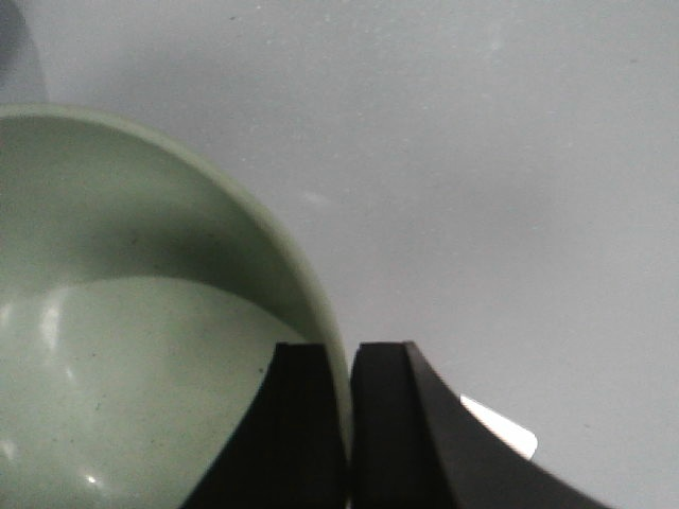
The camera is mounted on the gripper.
**Can you estimate how far the point at column 588, row 376 is from the point at column 317, row 223, in inches?**
Best guess: 4.7 in.

**From the point at column 51, row 37, how far is the point at column 201, row 233, in inches?**
5.3 in or so.

**What is the distance between the point at column 129, row 93 and the point at column 64, row 135, measured point to point, in inches?**
Around 3.6 in.

**By how much does the camera's distance to the point at column 533, row 122 exceed its distance to the point at column 64, row 135, in inches?**
It's 2.7 in deeper.

